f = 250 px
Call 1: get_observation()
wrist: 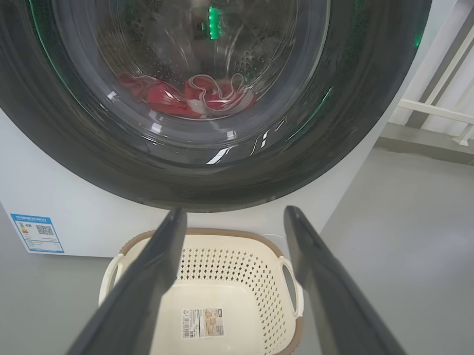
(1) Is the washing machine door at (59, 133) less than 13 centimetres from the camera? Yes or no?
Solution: no
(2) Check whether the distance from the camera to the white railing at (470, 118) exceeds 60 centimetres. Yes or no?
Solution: yes
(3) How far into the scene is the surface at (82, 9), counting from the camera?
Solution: 28.2 centimetres
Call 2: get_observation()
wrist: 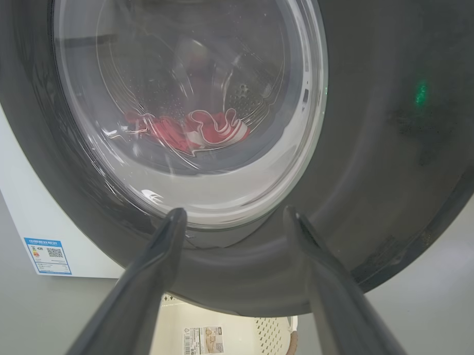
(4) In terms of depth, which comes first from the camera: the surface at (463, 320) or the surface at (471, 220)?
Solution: the surface at (463, 320)
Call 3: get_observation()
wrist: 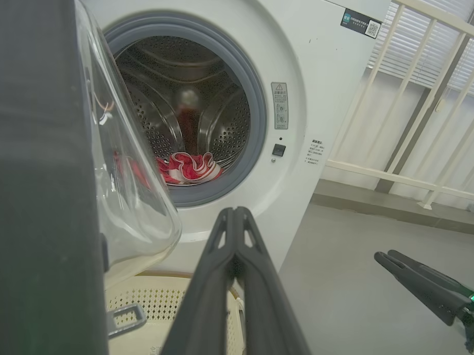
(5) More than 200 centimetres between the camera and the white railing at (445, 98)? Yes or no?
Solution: no
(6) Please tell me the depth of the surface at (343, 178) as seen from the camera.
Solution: 144.1 centimetres
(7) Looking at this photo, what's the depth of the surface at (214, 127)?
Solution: 72.1 centimetres
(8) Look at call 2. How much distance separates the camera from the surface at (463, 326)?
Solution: 59.9 centimetres
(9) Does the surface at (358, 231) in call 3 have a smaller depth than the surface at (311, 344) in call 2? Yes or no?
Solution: no
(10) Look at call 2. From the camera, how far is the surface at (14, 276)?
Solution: 54.5 centimetres
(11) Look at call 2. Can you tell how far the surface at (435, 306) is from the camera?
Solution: 63.9 centimetres
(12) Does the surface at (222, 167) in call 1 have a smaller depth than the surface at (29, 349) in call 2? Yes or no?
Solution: yes
